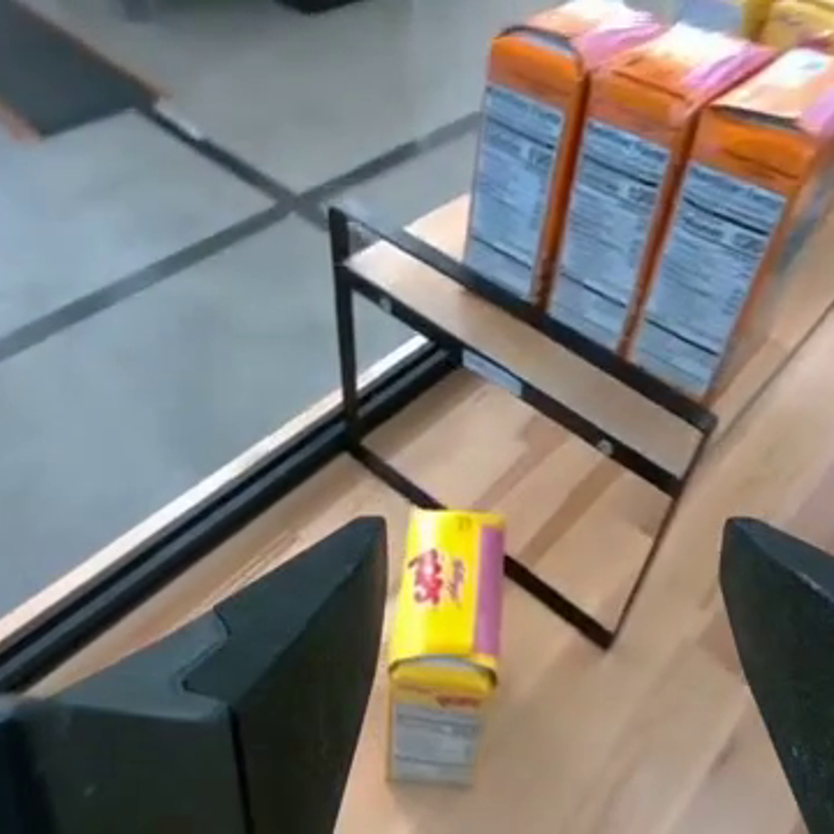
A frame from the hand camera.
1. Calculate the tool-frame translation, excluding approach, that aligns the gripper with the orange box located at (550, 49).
right: 8 millimeters / up: 90 millimeters
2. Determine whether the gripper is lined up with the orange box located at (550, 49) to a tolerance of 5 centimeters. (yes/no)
no
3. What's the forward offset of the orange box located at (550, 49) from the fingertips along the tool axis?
200 millimeters
